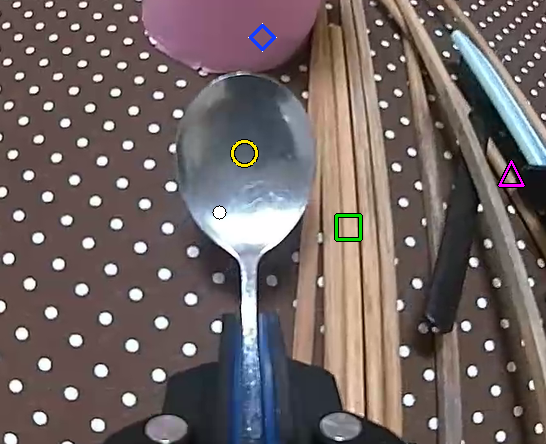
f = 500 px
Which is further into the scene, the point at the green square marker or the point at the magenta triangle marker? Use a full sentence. Between the point at the green square marker and the point at the magenta triangle marker, the greater distance from the camera belongs to the point at the magenta triangle marker.
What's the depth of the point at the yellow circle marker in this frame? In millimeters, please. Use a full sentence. The distance between the camera and the point at the yellow circle marker comes out to 150 mm.
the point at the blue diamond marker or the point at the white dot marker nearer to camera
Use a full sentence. Between the point at the blue diamond marker and the point at the white dot marker, the one more in the foreground is the point at the white dot marker.
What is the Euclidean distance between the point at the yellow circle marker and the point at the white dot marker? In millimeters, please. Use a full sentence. The point at the yellow circle marker and the point at the white dot marker are 21 mm apart.
